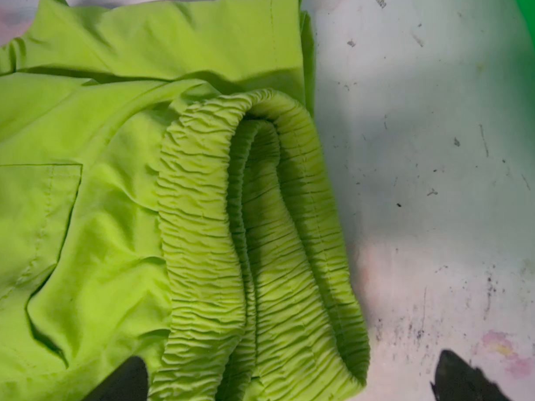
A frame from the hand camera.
The side-to-side move that centers the gripper on the lime cloth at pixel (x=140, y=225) is 9.1 centimetres left.
Ignoring sideways offset, the lime cloth is ahead of the fingertips along the tool axis by 10.1 centimetres.
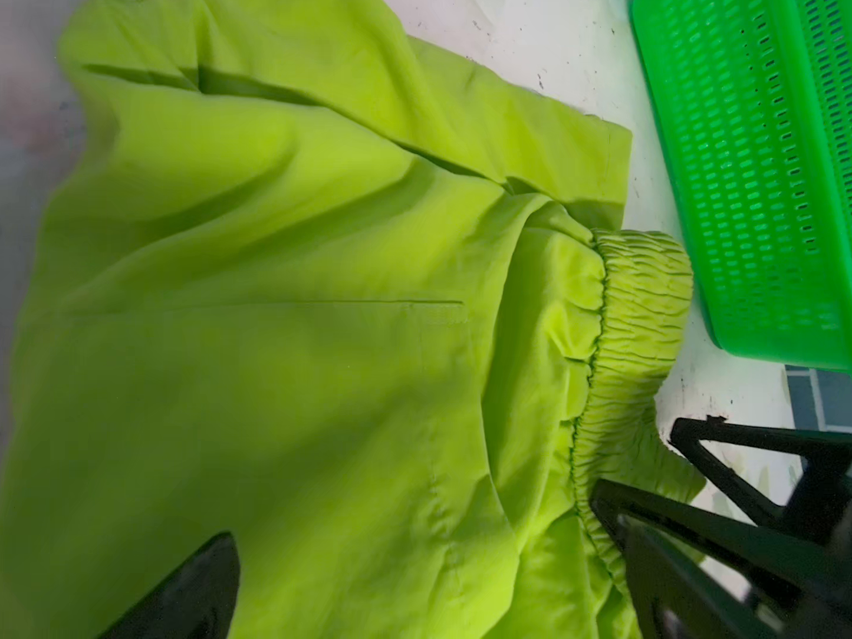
The side-to-side move that centers the gripper on the ribbed waistband is 9.5 centimetres right.
Ignoring sideways offset, the ribbed waistband is ahead of the fingertips along the tool axis by 8.3 centimetres.
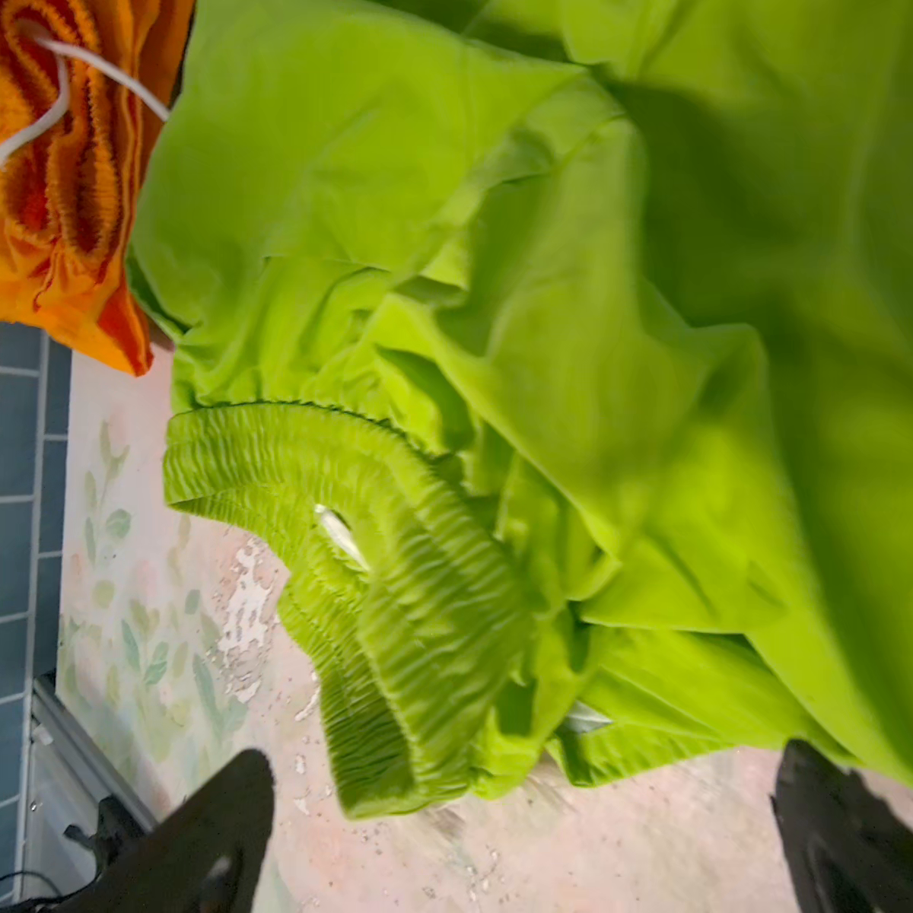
The side-to-side move that centers the gripper on the lime cloth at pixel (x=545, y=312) is 1.1 centimetres right.
Ignoring sideways offset, the lime cloth is ahead of the fingertips along the tool axis by 8.3 centimetres.
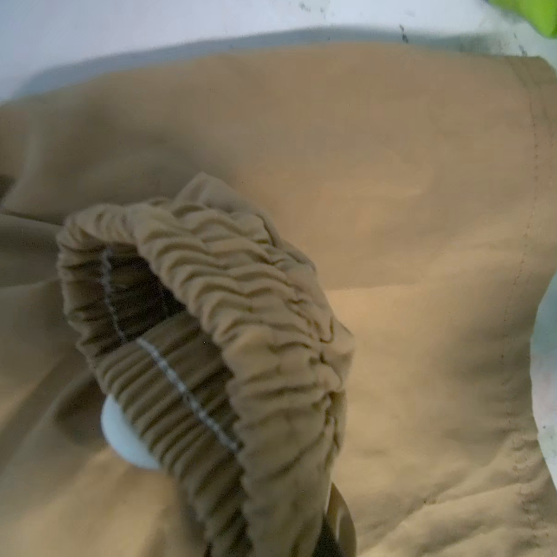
The side-to-side move that centers the gripper on the cloth at pixel (x=403, y=155) is 6.8 centimetres right.
Ignoring sideways offset, the cloth at pixel (x=403, y=155) is ahead of the fingertips along the tool axis by 10.5 centimetres.
